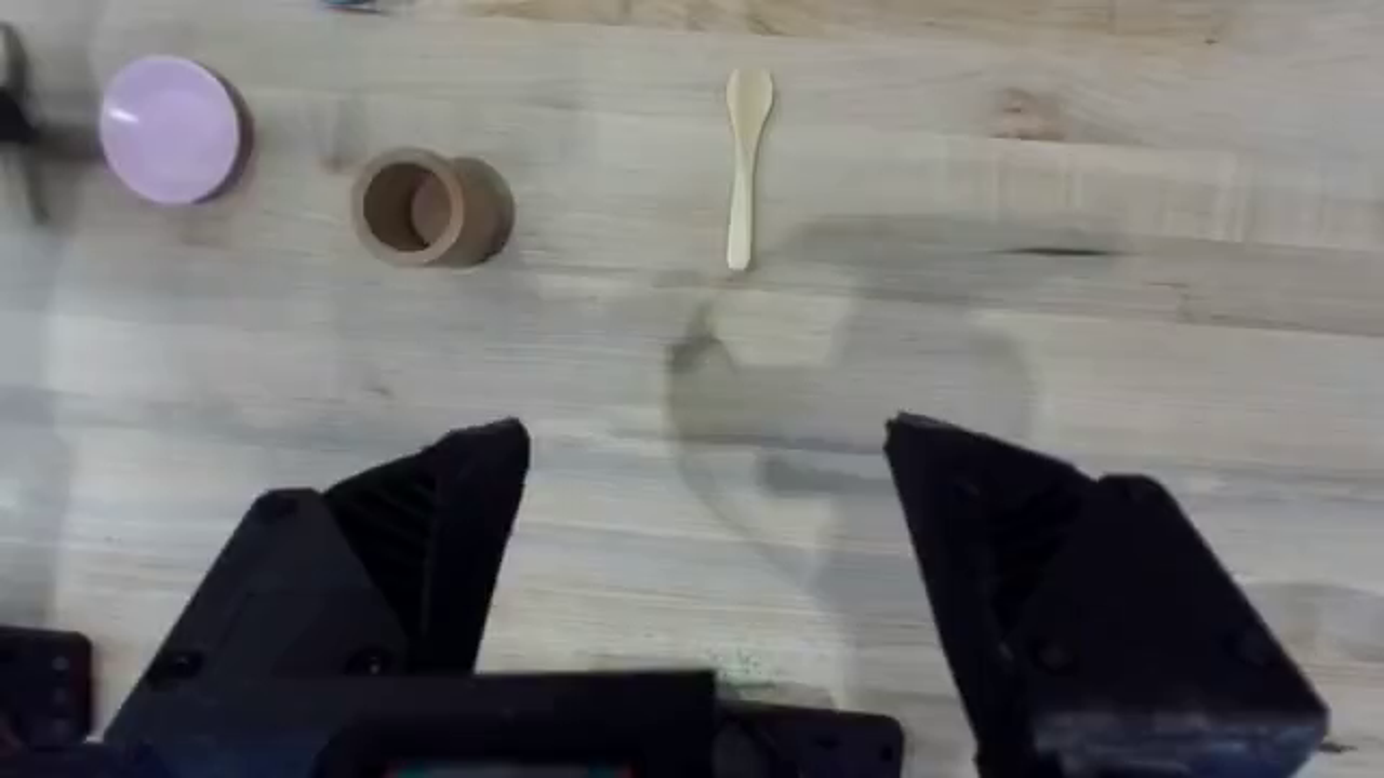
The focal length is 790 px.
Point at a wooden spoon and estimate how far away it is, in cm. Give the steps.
Position in the image: (751, 85)
Edges: (750, 70), (750, 262)
Apparent size = 262 - 70 = 192 px
Real size ≈ 10.3 cm
Distance = focal length * real size / apparent size = 790 * 10.3 / 192 = 42.4 cm
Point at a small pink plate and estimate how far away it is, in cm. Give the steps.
Position in the image: (169, 117)
Edges: (170, 57), (170, 204)
Apparent size = 204 - 57 = 147 px
Real size ≈ 7.9 cm
Distance = focal length * real size / apparent size = 790 * 7.9 / 147 = 42.5 cm
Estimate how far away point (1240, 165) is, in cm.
42.1
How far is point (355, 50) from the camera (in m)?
0.436
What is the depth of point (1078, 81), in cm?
42.0
